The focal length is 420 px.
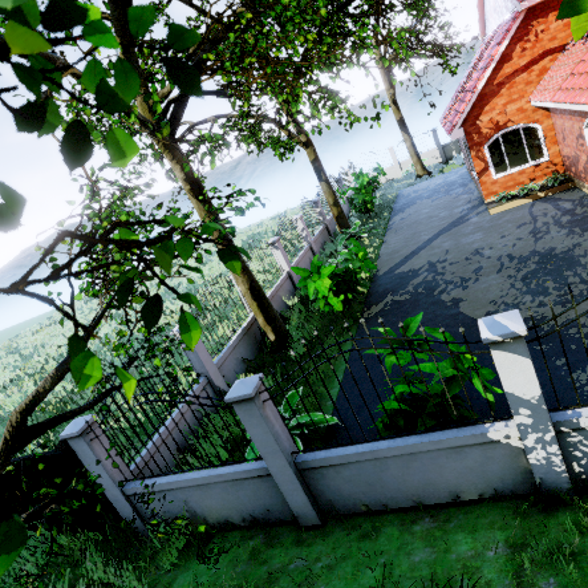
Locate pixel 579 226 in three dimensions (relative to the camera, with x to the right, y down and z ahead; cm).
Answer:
(806, -192, 1154)

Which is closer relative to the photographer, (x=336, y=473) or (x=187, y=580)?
(x=336, y=473)

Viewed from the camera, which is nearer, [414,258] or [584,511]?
[584,511]

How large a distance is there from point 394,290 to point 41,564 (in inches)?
415

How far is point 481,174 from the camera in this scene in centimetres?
1603

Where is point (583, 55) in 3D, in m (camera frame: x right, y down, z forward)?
(8.21, -6.78, 11.38)

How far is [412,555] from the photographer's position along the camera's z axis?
513 centimetres

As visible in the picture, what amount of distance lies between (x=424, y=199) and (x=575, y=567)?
67.3ft

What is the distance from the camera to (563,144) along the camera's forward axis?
14.2 meters

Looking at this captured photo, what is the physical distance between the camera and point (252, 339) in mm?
12576

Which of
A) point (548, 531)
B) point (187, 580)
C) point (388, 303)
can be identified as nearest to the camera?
point (548, 531)

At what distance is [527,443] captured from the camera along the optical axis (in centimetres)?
475

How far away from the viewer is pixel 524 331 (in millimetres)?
4166

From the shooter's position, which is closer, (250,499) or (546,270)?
(250,499)

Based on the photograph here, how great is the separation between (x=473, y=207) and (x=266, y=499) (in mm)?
15106

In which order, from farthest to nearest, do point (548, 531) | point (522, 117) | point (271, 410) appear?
point (522, 117), point (271, 410), point (548, 531)

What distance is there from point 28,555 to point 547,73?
63.0 feet

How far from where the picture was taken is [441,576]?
474 centimetres

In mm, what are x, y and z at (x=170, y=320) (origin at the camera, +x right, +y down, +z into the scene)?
(-5871, 1223, 20733)

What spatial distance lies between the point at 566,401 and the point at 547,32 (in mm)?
13453

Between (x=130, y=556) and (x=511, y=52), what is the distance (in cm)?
1775

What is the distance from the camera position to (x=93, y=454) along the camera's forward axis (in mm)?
7164

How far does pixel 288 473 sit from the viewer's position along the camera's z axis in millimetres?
6003
